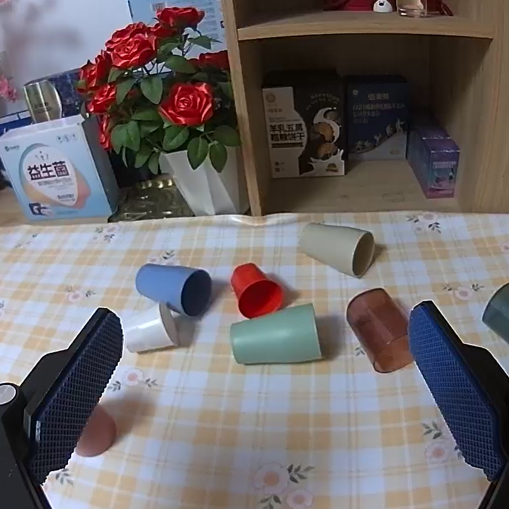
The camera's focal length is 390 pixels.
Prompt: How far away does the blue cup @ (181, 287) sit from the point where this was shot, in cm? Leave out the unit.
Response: 50

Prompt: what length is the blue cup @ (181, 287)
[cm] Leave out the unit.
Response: 11

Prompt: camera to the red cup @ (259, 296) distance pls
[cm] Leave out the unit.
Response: 54

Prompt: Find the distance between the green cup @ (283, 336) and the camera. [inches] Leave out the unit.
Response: 17

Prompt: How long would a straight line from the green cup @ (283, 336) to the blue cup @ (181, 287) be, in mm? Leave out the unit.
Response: 155

